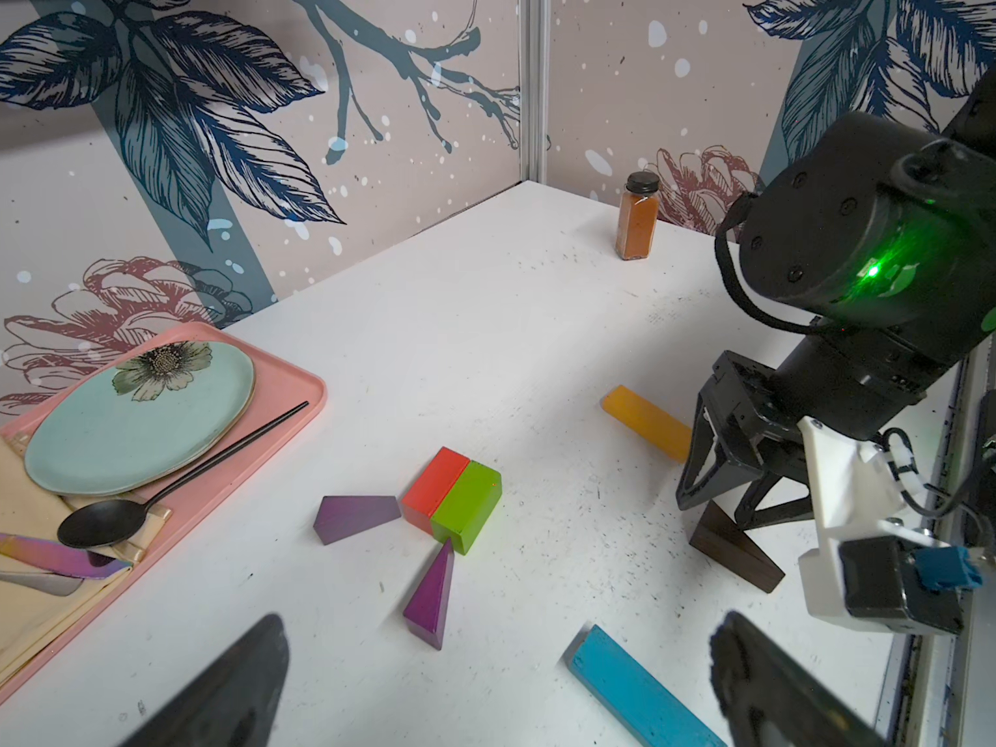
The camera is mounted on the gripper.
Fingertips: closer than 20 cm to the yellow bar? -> nope
